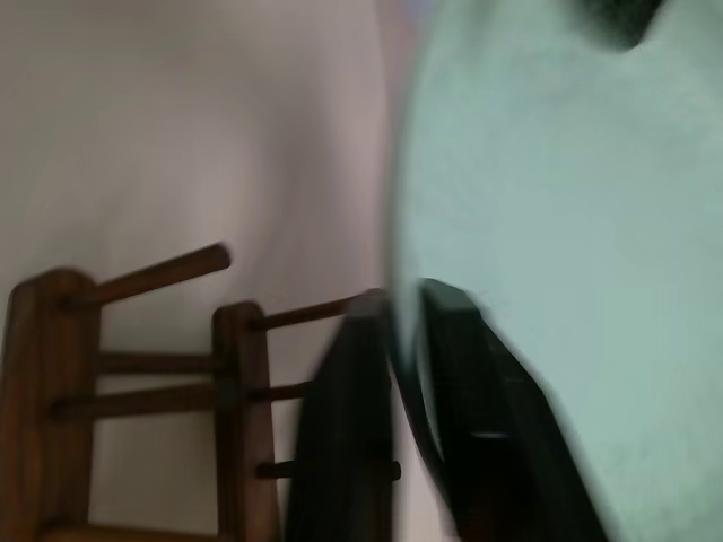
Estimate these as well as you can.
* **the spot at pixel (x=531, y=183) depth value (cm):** 12.5
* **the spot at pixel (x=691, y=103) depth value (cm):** 16.0
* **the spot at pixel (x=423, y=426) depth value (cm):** 7.5
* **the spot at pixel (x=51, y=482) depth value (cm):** 14.6
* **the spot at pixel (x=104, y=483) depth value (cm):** 17.5
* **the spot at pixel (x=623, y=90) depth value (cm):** 14.7
